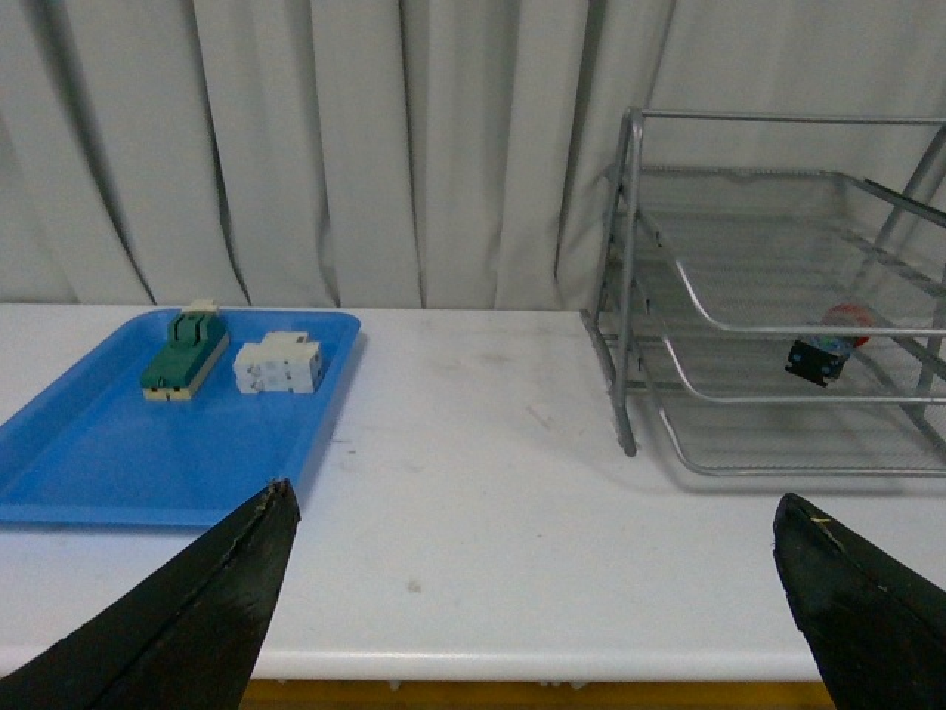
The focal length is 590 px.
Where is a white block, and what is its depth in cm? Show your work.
Pixel: (278, 364)
Endpoints: (234, 363), (321, 363)
Apparent size = 321 - 234 = 87 px
Real size ~ 8.4 cm
Depth = focal length * real size / apparent size = 590 * 8.4 / 87 = 57.0 cm
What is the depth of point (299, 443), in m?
0.49
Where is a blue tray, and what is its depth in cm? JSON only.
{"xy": [89, 444], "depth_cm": 52.9}
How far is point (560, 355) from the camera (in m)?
0.68
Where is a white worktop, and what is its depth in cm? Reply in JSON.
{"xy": [473, 488], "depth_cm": 48.5}
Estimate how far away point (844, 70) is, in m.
0.59
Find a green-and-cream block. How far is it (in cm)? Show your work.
Pixel: (184, 352)
Endpoints: (164, 346), (211, 372)
Apparent size = sqrt((211 - 164)**2 + (372 - 346)**2) = 54 px
Real size ~ 5.4 cm
Depth = focal length * real size / apparent size = 590 * 5.4 / 54 = 59.0 cm
